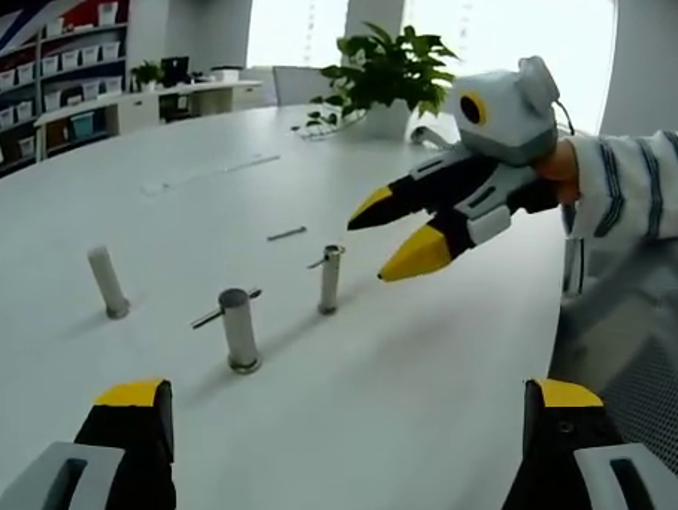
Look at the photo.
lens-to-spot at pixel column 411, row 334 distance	26.8 centimetres.
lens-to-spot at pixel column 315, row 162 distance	64.0 centimetres.
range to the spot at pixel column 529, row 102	17.6 centimetres.
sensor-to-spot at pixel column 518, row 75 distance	17.7 centimetres.
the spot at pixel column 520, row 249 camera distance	42.2 centimetres.
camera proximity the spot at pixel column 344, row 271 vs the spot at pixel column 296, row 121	The spot at pixel column 344, row 271.
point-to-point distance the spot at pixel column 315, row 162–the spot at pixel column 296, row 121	46.2 centimetres.
